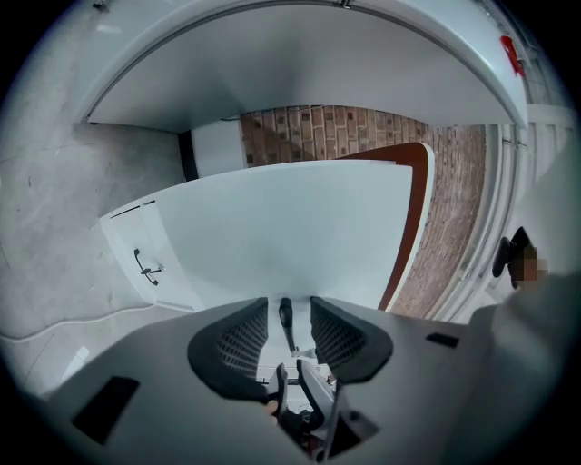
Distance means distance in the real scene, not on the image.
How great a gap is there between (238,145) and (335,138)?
49.3 cm

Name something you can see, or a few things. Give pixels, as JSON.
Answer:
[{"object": "panel", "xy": [300, 235]}]

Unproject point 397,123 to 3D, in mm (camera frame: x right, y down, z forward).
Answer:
(607, -612, 544)

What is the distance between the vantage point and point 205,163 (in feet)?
2.038

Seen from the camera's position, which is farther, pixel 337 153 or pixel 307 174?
pixel 337 153

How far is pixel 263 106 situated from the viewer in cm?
49.5

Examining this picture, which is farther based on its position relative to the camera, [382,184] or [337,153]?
[337,153]

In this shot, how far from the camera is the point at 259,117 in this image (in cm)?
56.8

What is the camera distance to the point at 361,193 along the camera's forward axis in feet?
0.260

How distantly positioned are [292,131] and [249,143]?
22.9cm

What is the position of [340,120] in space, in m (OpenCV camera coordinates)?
(0.256, -0.566, 0.566)

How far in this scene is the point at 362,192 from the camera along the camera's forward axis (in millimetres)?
79

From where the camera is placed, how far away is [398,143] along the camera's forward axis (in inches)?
23.30

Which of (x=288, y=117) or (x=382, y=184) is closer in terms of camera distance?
(x=382, y=184)

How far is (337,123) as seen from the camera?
0.573 meters

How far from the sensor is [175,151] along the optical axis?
537mm

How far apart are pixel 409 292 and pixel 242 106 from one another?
1975 mm

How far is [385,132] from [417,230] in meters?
0.791
